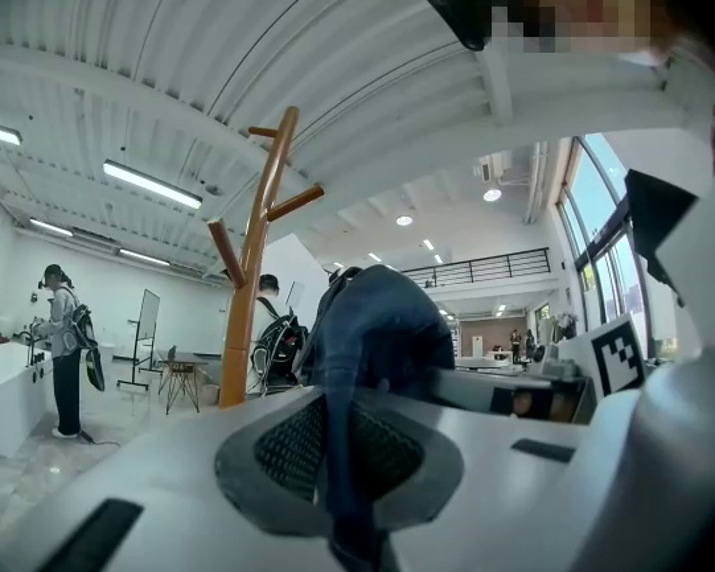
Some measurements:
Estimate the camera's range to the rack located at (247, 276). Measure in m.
0.23 metres
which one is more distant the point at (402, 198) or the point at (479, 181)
the point at (402, 198)
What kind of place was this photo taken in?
It is a large, bright indoor room with white walls and a high ceiling.
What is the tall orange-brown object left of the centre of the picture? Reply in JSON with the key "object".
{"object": "wooden stand with pegs"}
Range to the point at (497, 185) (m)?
5.56 metres
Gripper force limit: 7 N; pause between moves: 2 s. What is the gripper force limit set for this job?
7 N
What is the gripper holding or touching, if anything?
Nothing that can be clearly seen
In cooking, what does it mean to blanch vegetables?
Boil them briefly, then cool them quickly
